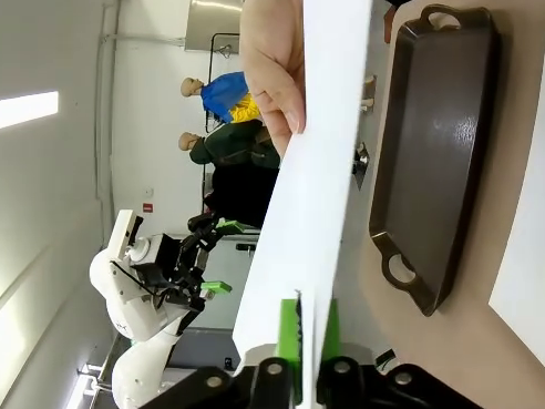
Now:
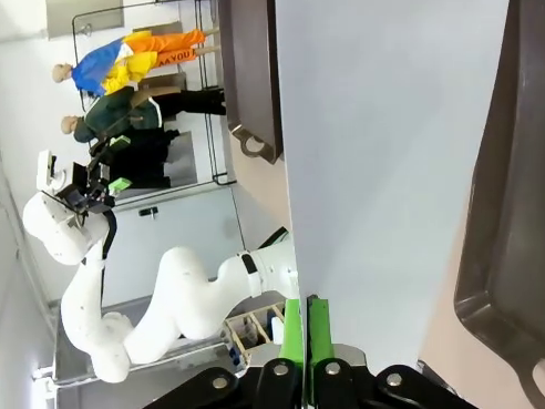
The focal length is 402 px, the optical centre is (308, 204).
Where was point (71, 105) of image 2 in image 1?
[194, 122]
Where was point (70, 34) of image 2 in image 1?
[207, 51]
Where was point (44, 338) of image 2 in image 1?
[104, 337]
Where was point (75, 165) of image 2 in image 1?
[165, 238]
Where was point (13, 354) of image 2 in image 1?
[65, 344]
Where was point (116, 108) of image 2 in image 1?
[240, 139]
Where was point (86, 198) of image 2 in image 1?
[170, 284]
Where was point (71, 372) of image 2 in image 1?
hidden
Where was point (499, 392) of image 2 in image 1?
out of view
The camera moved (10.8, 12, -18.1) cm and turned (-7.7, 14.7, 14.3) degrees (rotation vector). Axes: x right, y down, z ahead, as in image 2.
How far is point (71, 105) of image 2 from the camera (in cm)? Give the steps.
Same point in image 1: (194, 122)
Lens distortion: too large to triangulate
Depth ~ 357.9 cm
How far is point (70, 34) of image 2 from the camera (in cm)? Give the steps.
Same point in image 1: (207, 51)
Lens distortion: too large to triangulate
Depth ~ 329.5 cm
